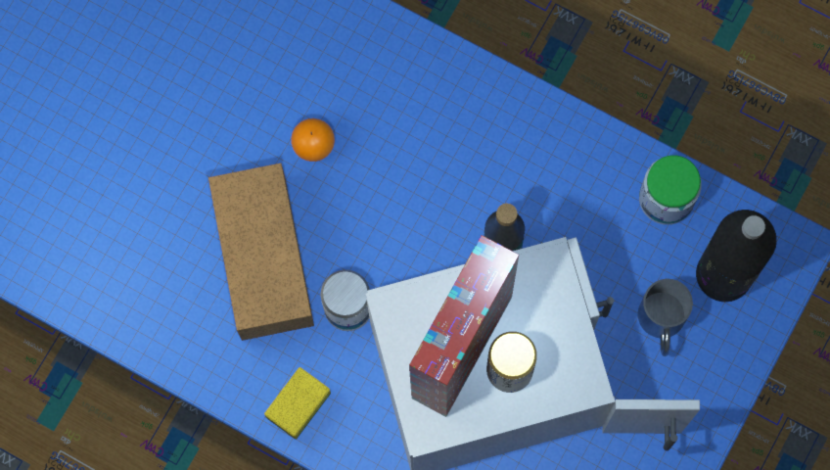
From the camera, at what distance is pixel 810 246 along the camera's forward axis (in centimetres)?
321.2

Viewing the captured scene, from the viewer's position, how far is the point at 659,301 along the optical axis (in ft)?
10.468

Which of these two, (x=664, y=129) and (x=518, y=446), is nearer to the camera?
(x=518, y=446)

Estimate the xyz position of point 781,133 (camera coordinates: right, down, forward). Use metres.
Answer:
(0.695, -0.192, 3.933)

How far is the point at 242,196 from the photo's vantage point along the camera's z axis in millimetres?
3154

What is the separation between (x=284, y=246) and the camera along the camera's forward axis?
3135 millimetres

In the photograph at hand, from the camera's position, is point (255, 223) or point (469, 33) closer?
point (255, 223)

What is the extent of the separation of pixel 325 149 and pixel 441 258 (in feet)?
0.811

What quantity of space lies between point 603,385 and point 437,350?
36.0 cm

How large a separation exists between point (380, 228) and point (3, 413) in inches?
38.74

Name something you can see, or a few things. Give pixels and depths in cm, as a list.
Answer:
- mug [665,310]: 318.7 cm

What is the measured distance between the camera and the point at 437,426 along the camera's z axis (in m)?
2.910

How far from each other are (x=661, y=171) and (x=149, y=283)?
2.639ft

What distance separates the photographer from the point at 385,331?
294.3 cm

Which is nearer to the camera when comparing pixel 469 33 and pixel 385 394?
pixel 385 394

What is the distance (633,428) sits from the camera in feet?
10.148

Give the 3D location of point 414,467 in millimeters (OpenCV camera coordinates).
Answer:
(-1, 337, 3012)

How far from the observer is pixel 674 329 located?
312.3cm
